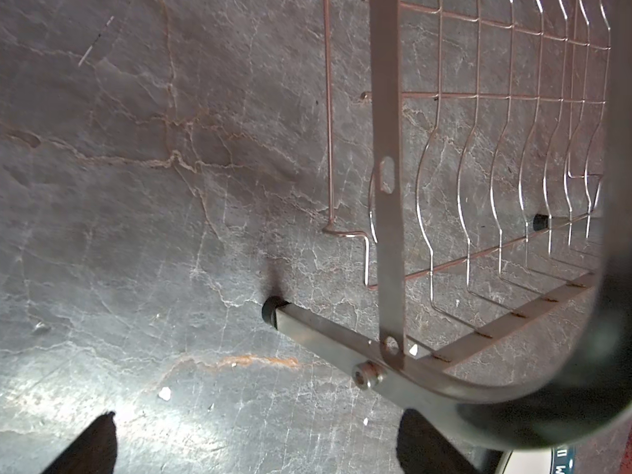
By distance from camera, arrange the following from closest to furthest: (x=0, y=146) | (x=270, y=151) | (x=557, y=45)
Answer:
(x=0, y=146) < (x=270, y=151) < (x=557, y=45)

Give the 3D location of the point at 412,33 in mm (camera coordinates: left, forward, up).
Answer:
(-62, 246, 128)

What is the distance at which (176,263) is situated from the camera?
0.159 meters

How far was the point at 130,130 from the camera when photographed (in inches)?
5.54

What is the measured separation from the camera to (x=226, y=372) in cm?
18.2

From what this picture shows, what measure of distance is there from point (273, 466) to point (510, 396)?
0.548 ft

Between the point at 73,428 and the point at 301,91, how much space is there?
194 mm

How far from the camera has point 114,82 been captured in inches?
5.30

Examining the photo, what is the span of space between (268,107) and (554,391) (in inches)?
6.22

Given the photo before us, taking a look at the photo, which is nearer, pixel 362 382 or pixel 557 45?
pixel 362 382

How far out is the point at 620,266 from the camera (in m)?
0.071

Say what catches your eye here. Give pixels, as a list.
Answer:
- dish rack (386, 90)

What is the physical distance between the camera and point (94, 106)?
0.429ft

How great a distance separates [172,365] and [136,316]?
3.1cm

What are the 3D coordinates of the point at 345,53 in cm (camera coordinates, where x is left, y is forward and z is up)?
(-1.6, 21.2, 10.3)

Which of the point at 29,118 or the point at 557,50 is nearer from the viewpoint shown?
the point at 29,118

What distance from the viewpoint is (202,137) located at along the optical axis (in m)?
0.162

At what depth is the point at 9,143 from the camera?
114 millimetres
